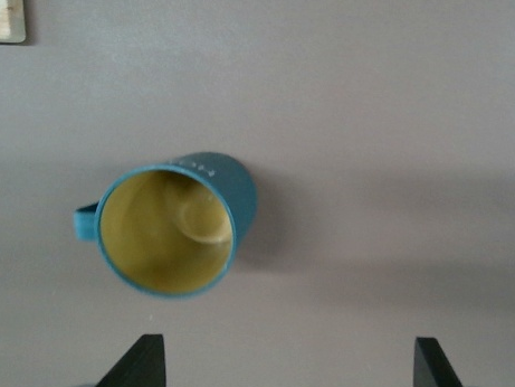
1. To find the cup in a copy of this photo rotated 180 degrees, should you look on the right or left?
right
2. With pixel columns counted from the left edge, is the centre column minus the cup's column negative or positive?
positive
